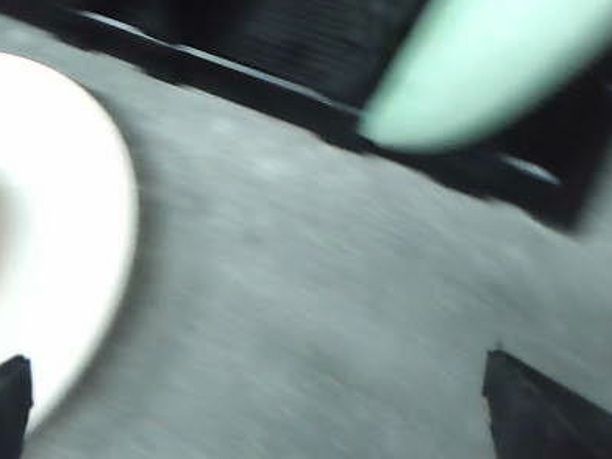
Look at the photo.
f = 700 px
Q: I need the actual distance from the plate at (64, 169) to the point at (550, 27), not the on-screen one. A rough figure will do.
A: 21 cm.
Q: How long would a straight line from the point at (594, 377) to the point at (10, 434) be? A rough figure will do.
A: 19 cm.
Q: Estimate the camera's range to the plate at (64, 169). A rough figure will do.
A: 30 cm.
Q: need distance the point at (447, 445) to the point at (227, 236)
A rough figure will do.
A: 11 cm.
